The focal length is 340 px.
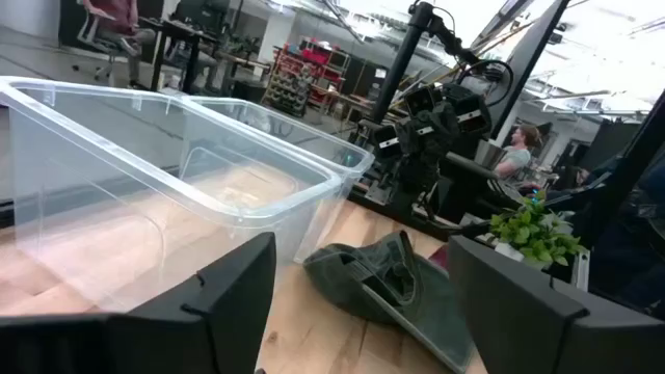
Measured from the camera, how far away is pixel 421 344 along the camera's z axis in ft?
1.081

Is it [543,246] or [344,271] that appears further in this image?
[543,246]

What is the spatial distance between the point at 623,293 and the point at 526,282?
0.843 m

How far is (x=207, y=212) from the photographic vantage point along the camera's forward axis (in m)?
0.194

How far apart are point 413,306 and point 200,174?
31.3cm

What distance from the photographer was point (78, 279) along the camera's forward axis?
0.856 feet

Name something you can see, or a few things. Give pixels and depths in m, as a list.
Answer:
- small green plant (530,229): 0.655 m

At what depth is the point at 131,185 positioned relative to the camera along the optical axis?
21.5 cm

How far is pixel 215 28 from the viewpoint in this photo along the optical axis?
15.190 ft

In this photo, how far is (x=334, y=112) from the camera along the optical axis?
4.842m

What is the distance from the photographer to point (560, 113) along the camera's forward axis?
174.65 inches

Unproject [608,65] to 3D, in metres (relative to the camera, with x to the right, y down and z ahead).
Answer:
(3.381, -1.542, 4.123)

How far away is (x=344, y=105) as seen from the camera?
4.794m

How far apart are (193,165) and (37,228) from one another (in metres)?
0.195

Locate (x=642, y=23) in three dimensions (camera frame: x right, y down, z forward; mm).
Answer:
(3591, -1953, 3905)

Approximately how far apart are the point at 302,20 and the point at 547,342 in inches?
211.06

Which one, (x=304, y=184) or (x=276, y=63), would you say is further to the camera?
(x=276, y=63)

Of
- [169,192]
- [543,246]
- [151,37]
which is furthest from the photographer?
[151,37]
